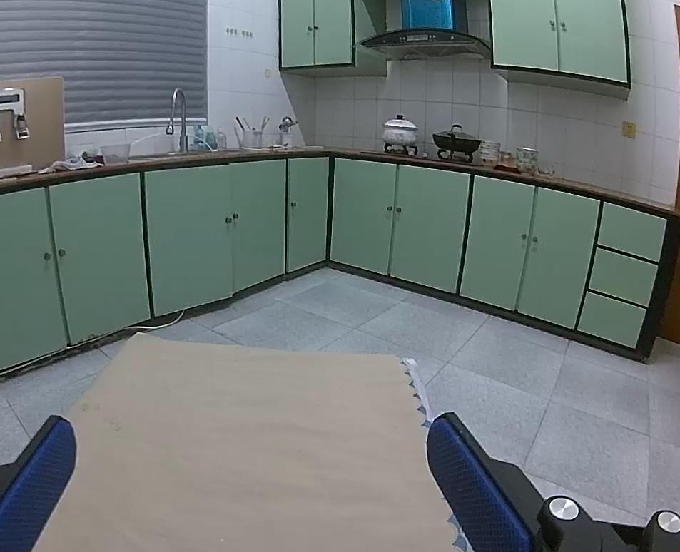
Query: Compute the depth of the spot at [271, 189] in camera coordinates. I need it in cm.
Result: 230.8
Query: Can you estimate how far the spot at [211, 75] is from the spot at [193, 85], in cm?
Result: 16.6
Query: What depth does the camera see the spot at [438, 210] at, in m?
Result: 2.386
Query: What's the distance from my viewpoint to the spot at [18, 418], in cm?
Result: 112.5
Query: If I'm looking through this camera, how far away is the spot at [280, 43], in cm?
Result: 278.4
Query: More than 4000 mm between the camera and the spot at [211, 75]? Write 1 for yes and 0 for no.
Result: 0
